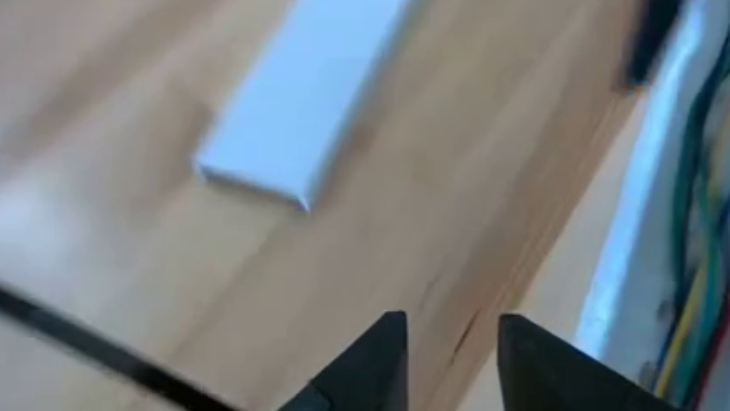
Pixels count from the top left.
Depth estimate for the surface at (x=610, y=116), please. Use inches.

9.3 inches

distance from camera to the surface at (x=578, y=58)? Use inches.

10.1 inches

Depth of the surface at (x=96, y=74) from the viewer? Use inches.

11.2 inches

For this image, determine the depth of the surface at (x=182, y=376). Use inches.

7.9 inches

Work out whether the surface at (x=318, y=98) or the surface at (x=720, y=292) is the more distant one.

the surface at (x=318, y=98)

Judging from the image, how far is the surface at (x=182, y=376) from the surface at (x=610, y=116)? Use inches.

7.9 inches

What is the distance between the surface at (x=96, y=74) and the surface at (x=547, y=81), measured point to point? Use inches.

8.4 inches

